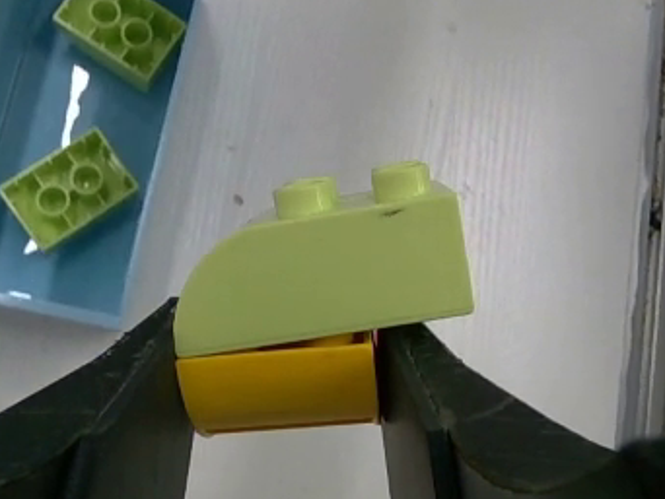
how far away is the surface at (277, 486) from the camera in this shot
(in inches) The depth is 13.3 in.
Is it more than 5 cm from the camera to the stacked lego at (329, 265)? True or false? true
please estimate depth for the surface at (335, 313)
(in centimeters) 11.6 cm.
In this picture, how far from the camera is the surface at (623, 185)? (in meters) Its depth is about 0.404 m.
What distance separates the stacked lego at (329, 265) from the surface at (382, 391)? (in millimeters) About 24 mm, straight-line.
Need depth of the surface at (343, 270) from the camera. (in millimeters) Roughly 115 mm.
